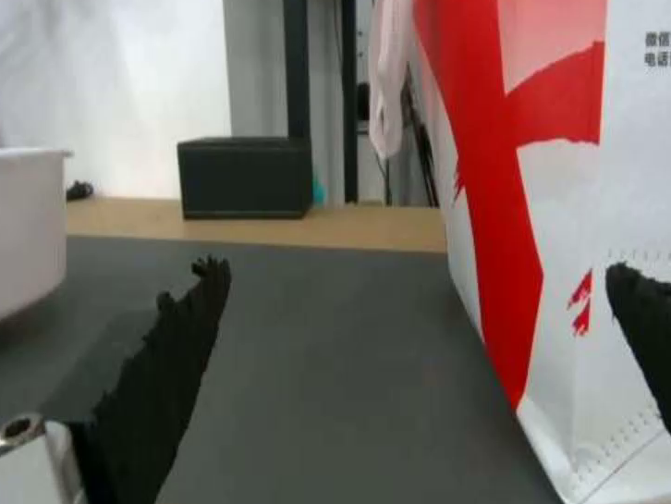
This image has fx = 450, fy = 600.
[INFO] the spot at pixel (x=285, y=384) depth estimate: 12.9 inches.
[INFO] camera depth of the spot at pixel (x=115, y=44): 36.5 inches.
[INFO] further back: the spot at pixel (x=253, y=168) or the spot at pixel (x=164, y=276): The spot at pixel (x=253, y=168).
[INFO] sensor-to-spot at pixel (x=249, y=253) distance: 23.5 inches.
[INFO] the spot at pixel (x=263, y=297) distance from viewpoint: 18.2 inches.
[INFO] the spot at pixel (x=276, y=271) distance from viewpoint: 20.8 inches.
